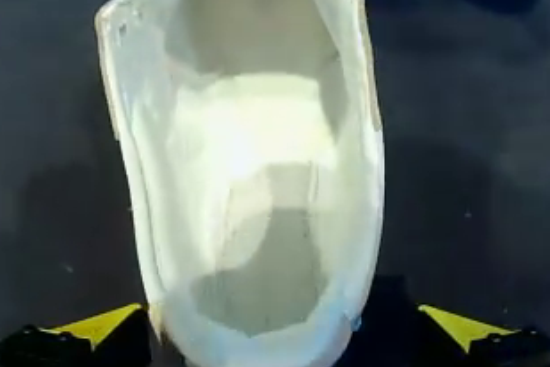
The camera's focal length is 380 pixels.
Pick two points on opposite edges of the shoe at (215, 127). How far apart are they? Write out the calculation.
Actual size ~ 8.7 cm
Edge pixels: (116, 138), (378, 110)
Size in pixels = sqrt((378 - 116)**2 + (138 - 110)**2) = 263 px
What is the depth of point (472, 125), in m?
0.214
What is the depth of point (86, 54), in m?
0.232
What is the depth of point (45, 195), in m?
0.207
